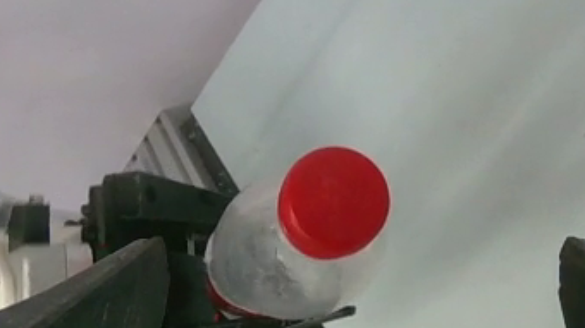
Query: In top-left-origin pixel coordinates, is the y of the red cap near (x=334, y=193) minus the y of the bottle near (x=293, y=273) positive or negative?
Result: negative
Query: Turn the image a quarter turn counterclockwise. Which of the bottle near (x=293, y=273) or the red cap near (x=334, y=193) would then be further right?
Result: the bottle
